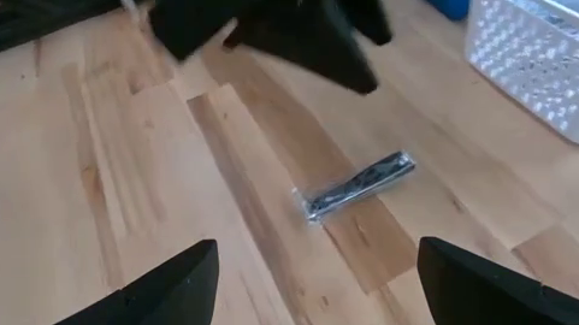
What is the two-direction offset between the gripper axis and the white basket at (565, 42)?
right by 6.2 in; up by 2.1 in
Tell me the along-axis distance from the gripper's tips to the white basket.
6.0 in
